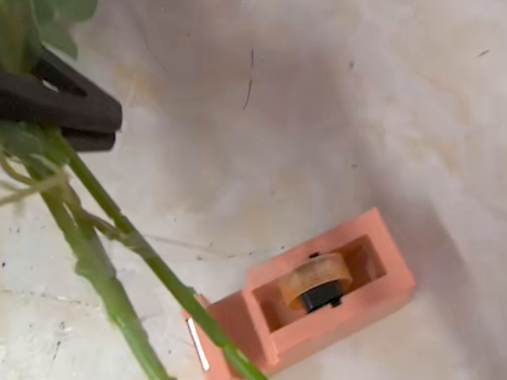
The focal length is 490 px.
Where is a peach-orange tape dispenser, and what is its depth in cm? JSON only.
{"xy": [339, 281], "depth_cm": 25.1}
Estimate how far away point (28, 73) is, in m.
0.167
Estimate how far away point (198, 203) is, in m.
0.334
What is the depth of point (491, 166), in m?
0.331
